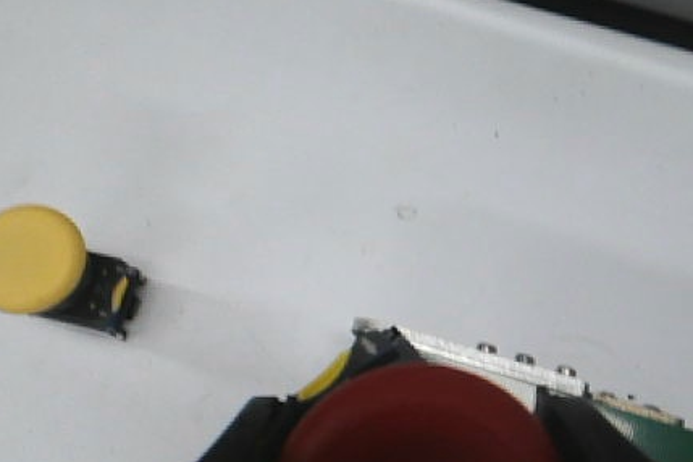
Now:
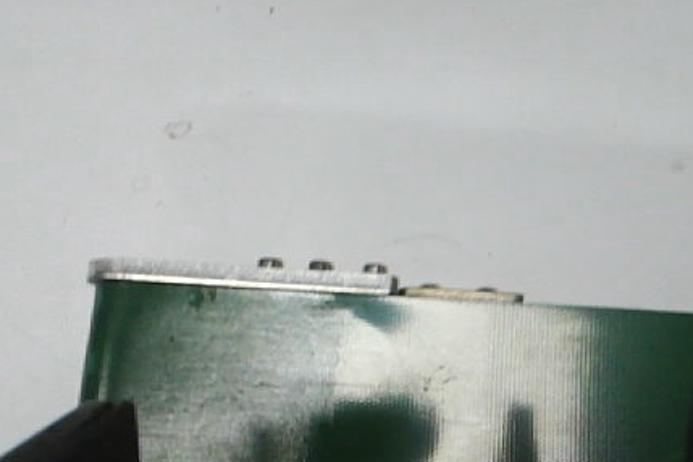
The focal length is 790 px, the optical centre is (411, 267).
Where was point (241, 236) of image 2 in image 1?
[438, 306]
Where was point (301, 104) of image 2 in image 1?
[506, 209]
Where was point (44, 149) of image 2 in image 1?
[300, 202]
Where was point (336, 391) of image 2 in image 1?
hidden
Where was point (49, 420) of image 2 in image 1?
hidden
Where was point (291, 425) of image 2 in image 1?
out of view
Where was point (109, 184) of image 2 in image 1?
[344, 241]
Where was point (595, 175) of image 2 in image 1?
out of view
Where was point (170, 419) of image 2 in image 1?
hidden
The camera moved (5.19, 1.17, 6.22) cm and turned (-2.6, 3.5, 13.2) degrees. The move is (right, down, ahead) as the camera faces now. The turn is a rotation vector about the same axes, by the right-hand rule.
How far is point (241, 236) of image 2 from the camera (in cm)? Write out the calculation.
Match in image 1: (438, 306)
Lens distortion: small
Without the rotation = (438, 306) rotated by (2.6, -3.5, -13.2) degrees = (394, 269)
Parallax in x = 394 - 241 = 153 px
Pixels from centre = 394 - 411 = -17 px
Depth = (focal length · move right - pixels from centre · move ahead) / parallax = (790 · 5.19 - (-17) · 6.22) / 153 = (4100.1 - (-105.74)) / 153 = 4205.84 / 153 = 27.5 cm
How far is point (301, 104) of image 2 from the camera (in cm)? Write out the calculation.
Match in image 1: (506, 209)
Lens distortion: small
Without the rotation = (506, 209) rotated by (2.6, -3.5, -13.2) degrees = (438, 159)
Parallax in x = 438 - 301 = 137 px
Pixels from centre = 438 - 411 = 27 px
Depth = (focal length · move right - pixels from centre · move ahead) / parallax = (790 · 5.19 - 27 · 6.22) / 137 = (4100.1 - 167.94) / 137 = 3932.16 / 137 = 28.7 cm
